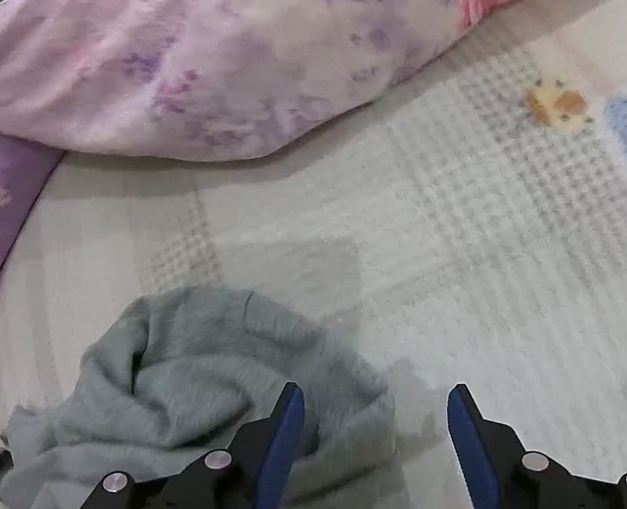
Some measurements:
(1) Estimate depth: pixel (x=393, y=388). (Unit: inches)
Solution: The camera is 5.7 inches from pixel (x=393, y=388).
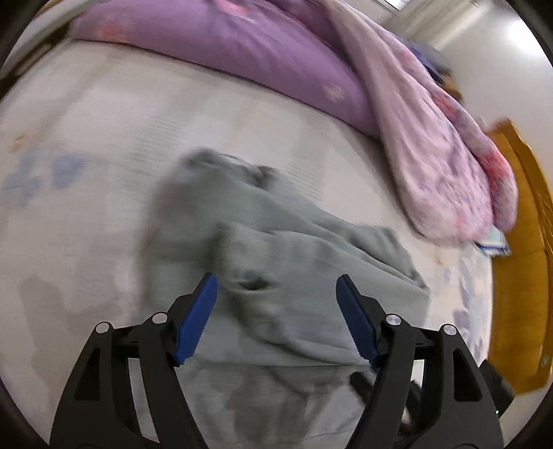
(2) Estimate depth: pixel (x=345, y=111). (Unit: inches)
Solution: The camera is 14.6 inches from pixel (x=345, y=111).
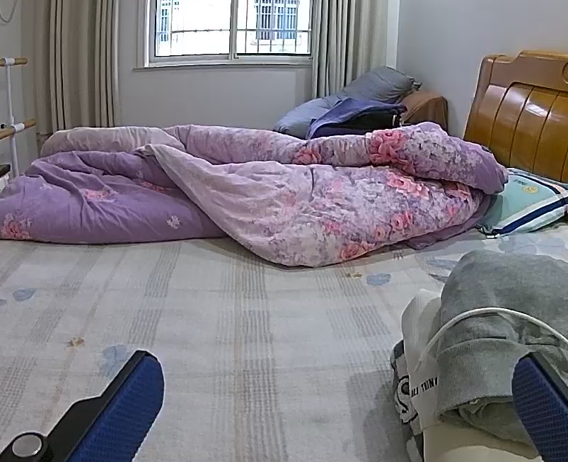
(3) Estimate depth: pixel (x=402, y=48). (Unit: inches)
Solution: The camera is 123.8 inches from pixel (x=402, y=48).
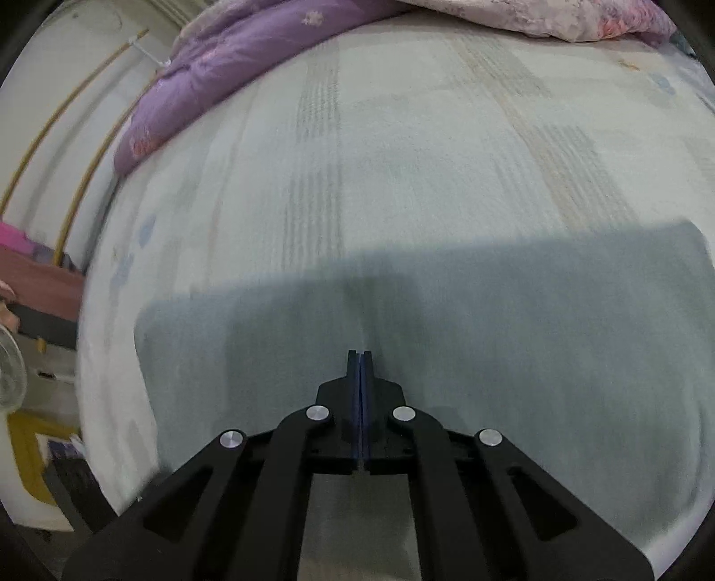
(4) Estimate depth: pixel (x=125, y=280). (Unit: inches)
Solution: The camera is 13.6 inches from pixel (x=125, y=280).
